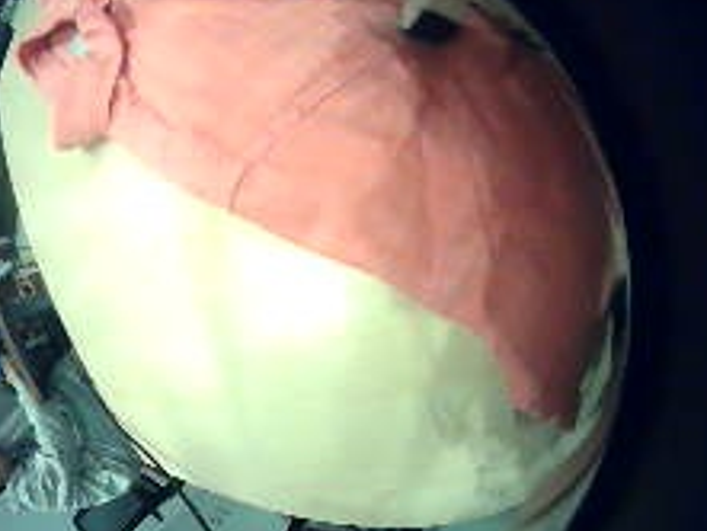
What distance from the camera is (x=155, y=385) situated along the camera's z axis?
0.128 m

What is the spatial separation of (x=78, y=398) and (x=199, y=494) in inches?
52.78

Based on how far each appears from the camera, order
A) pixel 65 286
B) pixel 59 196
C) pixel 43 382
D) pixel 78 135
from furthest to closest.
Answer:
pixel 43 382 > pixel 65 286 > pixel 59 196 > pixel 78 135

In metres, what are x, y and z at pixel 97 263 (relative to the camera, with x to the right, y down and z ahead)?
(-0.179, -0.009, 0.106)

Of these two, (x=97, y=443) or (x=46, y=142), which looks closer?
(x=46, y=142)

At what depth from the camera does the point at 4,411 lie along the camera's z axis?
0.146 m

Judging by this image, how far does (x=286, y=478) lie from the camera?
0.132 meters

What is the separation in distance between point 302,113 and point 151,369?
192 millimetres

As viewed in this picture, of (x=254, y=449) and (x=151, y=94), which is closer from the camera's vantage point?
(x=151, y=94)

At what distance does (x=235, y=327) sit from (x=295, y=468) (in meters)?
0.108

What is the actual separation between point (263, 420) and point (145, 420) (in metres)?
0.164

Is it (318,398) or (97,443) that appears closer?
(318,398)

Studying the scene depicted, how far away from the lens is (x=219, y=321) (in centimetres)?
10.7

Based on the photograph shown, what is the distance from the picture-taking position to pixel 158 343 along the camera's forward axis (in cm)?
11.6

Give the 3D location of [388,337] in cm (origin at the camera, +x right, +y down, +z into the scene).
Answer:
(1.5, 2.7, 10.2)

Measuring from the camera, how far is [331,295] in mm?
100

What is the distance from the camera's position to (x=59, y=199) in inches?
3.69

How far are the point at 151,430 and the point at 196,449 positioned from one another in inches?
2.78

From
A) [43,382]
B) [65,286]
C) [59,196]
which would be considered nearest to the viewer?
[59,196]

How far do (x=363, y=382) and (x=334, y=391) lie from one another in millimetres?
15

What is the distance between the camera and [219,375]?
4.56 inches

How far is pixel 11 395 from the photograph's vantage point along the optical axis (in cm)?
24.1

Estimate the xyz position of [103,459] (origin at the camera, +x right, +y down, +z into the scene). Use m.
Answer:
(-0.809, 0.771, 0.365)
